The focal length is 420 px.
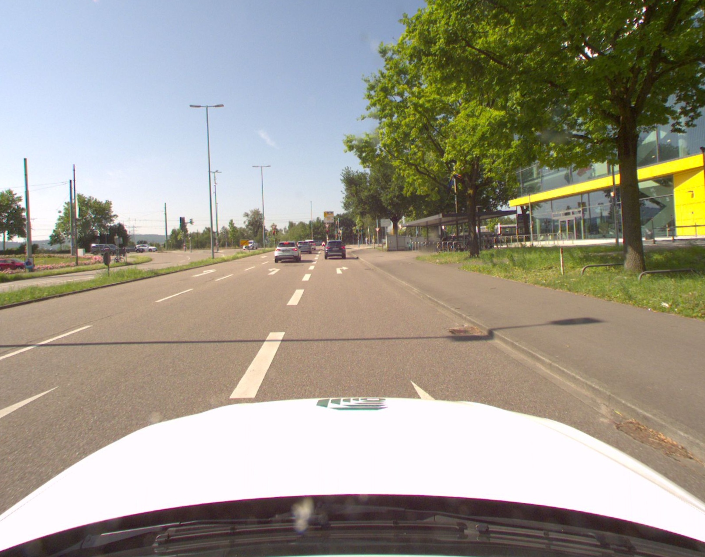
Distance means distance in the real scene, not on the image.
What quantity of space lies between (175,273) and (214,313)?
1409 centimetres

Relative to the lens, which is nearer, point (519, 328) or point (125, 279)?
point (519, 328)

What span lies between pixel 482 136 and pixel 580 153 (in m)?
2.78

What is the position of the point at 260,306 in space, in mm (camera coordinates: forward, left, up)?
(10139, 2203, -628)

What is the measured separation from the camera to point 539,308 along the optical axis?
26.6 ft

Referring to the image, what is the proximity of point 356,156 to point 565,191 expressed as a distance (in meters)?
27.8

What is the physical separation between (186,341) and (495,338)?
4738mm

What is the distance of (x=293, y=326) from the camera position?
7.70m

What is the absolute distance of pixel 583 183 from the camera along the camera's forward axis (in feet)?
123

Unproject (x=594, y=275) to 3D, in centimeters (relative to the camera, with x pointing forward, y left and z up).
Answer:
(1118, -629, 12)

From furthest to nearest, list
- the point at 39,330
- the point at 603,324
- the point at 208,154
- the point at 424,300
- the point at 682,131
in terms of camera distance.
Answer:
the point at 208,154, the point at 682,131, the point at 424,300, the point at 39,330, the point at 603,324

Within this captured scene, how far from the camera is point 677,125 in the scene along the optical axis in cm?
1529

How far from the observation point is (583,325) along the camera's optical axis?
21.8 feet

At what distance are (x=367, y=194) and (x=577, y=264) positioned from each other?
29.4 m

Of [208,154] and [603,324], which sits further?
[208,154]

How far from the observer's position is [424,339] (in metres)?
6.61

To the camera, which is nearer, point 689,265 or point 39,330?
point 39,330

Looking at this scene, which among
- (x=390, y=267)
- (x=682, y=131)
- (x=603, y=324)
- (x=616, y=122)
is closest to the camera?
(x=603, y=324)

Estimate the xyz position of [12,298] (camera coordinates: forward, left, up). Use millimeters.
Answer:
(11300, 9112, -522)

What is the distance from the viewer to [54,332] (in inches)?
297

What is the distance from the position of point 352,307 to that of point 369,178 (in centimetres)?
4298

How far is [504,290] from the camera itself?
10725mm

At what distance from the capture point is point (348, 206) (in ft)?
160
